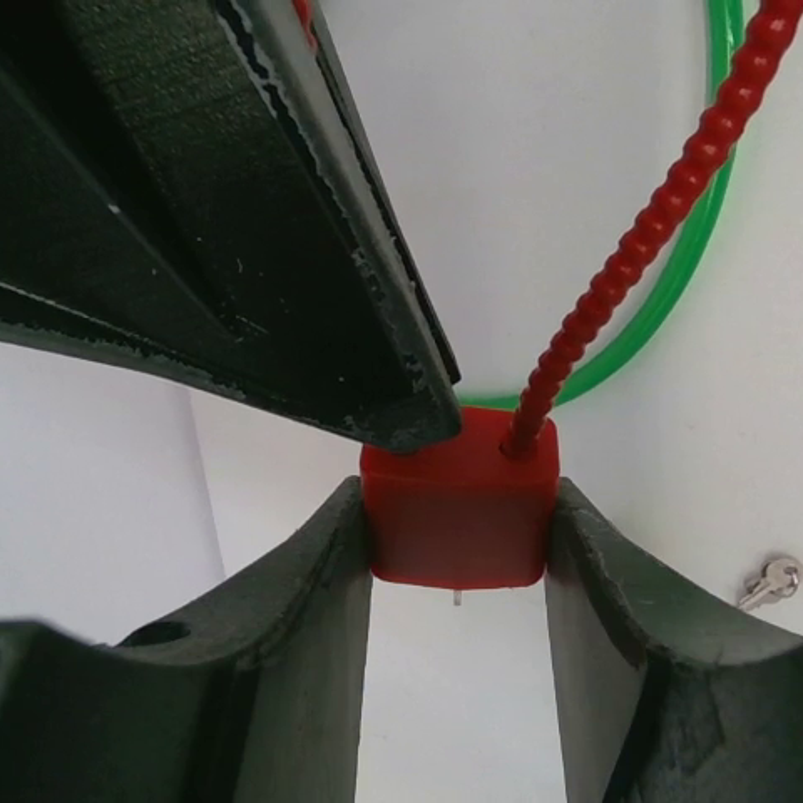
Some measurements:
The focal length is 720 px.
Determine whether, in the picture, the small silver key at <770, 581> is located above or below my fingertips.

below

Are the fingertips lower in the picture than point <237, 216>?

yes

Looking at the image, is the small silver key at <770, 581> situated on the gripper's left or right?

right

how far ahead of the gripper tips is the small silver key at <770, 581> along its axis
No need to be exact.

6 centimeters

